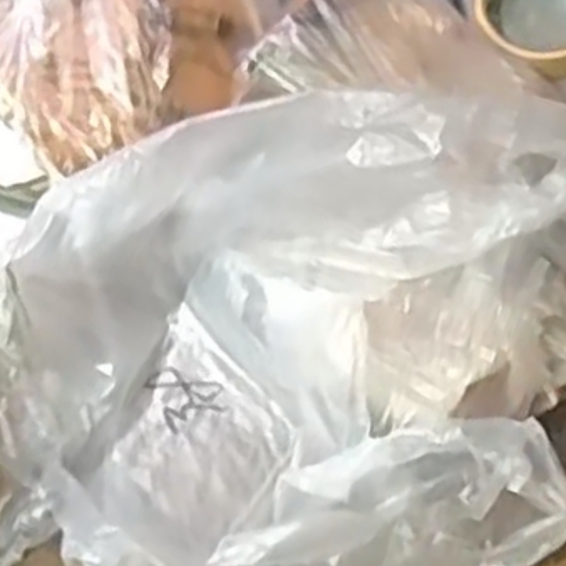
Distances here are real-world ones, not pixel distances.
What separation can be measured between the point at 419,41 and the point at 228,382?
10.23 inches

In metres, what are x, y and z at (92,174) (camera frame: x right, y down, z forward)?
(-0.108, -0.061, 0.623)

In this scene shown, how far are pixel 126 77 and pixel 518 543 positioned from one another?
37.8 centimetres

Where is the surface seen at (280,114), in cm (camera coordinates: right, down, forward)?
(-0.1, -9.3, 59.5)

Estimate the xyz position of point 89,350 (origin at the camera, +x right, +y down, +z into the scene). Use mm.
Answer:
(-118, 43, 663)

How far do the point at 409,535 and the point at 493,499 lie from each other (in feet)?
0.17

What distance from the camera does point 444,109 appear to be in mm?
567

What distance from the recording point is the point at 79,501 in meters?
0.62

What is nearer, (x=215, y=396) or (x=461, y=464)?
(x=461, y=464)

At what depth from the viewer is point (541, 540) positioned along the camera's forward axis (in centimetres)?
56.9

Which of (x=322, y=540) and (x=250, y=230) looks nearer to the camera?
(x=322, y=540)

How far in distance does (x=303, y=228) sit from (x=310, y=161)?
0.05 metres

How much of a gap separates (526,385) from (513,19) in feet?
1.02

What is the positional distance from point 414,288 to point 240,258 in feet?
0.37

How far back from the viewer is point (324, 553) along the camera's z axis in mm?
565

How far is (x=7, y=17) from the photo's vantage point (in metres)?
0.74

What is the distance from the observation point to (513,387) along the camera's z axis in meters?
0.58

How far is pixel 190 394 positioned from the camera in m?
0.67

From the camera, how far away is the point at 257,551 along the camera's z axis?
586 mm

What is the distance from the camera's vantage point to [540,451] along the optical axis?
1.880ft

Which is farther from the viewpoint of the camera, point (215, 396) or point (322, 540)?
point (215, 396)
